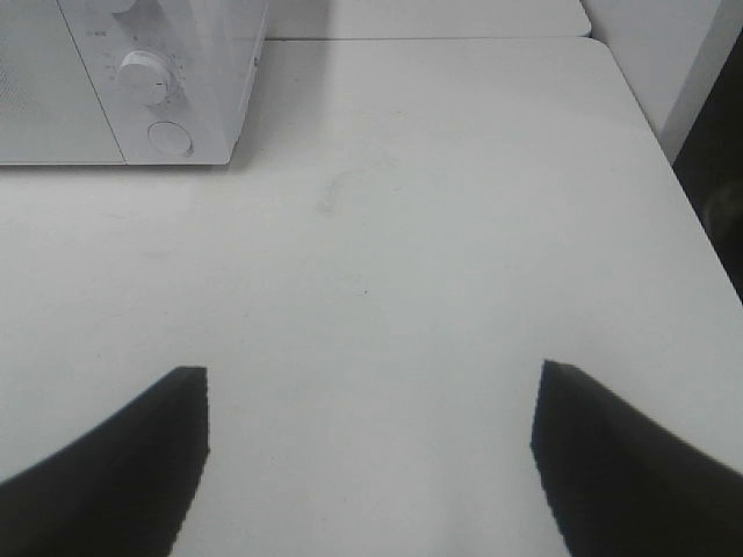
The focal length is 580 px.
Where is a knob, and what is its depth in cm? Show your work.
Location: (145, 78)
Endpoints: (134, 101), (157, 56)
Span in the image = sqrt((157 - 134)^2 + (101 - 56)^2) = 51 px
True span: about 4.0 cm
Distance from the camera = focal length * true span / span in the image = 580 * 4.0 / 51 = 45.5 cm
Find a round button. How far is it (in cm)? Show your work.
Location: (168, 138)
Endpoints: (150, 139), (190, 139)
Span in the image = 190 - 150 = 40 px
True span: about 3.4 cm
Distance from the camera = focal length * true span / span in the image = 580 * 3.4 / 40 = 49.3 cm
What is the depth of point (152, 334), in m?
0.42
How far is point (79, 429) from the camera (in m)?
0.38
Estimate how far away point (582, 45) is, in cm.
67.4
